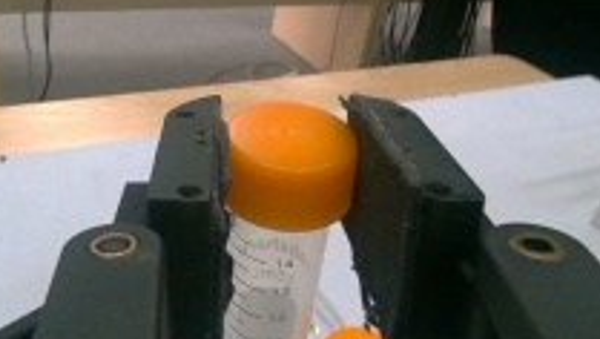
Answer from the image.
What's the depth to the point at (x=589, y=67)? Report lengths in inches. 54.7
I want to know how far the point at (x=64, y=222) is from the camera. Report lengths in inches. 13.5
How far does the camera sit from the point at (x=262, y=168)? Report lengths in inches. 3.6
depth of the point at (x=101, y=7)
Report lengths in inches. 60.0
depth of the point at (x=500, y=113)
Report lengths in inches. 22.8
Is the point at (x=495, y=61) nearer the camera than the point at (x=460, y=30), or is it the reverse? point at (x=495, y=61)
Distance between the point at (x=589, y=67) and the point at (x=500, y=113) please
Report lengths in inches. 36.6
